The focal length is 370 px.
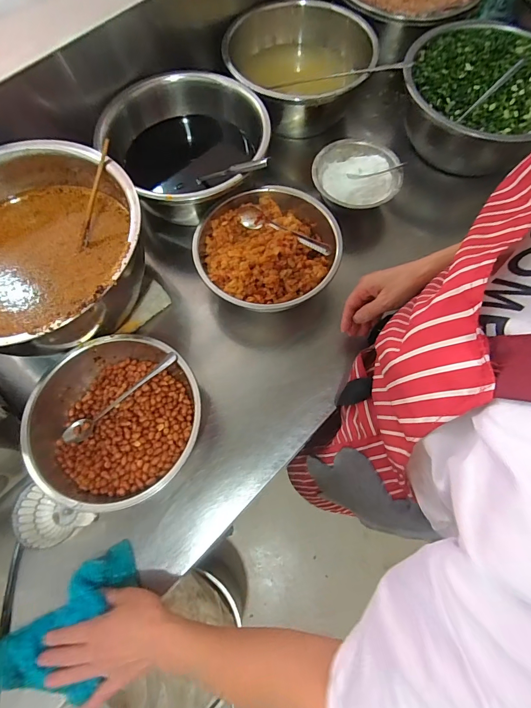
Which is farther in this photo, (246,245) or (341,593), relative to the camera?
(341,593)

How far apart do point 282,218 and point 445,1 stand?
0.637 meters

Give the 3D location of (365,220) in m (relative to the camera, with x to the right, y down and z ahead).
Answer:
(0.188, -0.252, 0.700)

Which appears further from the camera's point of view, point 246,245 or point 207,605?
point 207,605

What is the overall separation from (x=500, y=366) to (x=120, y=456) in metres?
0.430

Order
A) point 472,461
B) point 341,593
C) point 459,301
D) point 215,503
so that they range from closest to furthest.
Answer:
1. point 472,461
2. point 459,301
3. point 215,503
4. point 341,593

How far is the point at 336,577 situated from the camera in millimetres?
1168

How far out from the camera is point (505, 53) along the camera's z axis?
630 millimetres

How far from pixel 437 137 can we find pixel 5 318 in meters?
0.708

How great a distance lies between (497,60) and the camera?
633mm

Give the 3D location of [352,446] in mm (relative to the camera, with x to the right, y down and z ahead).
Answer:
(112, 119, 474)

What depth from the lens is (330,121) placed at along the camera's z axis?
697 millimetres

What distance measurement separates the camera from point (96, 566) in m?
0.450

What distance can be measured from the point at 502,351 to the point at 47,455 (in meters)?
0.543

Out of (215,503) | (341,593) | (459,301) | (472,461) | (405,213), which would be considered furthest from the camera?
(341,593)

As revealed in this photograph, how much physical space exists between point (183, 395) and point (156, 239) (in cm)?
31.2

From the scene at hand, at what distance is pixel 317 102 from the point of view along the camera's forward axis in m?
0.609

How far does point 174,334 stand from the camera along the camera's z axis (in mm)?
567

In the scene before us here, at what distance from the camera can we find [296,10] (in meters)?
0.672

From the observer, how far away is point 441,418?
0.225 metres

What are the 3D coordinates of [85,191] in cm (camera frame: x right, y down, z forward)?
(-27.2, -24.6, 56.0)

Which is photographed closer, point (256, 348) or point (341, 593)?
point (256, 348)

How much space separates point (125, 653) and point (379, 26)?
1.010 metres
